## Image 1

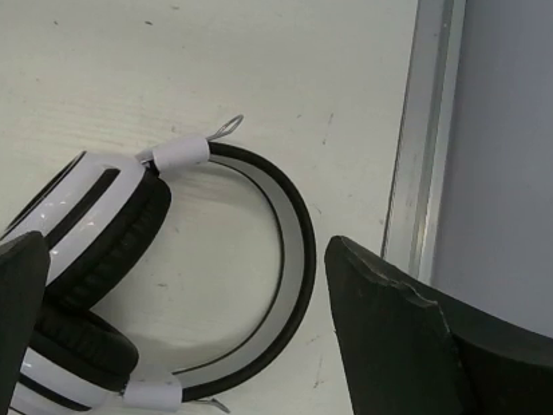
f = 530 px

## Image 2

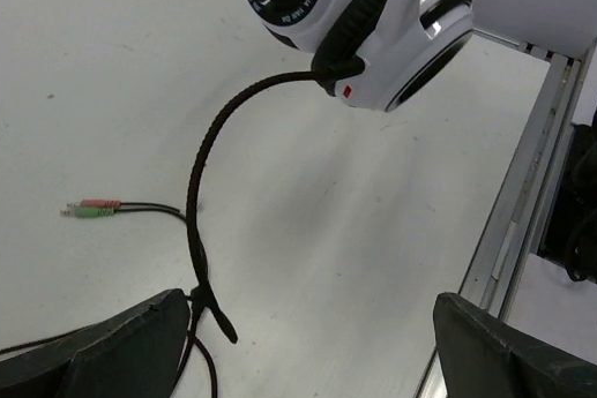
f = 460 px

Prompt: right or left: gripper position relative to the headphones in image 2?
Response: left

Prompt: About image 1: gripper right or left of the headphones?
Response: right

